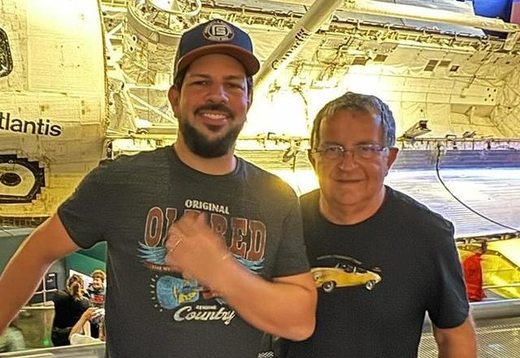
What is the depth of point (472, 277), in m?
4.54
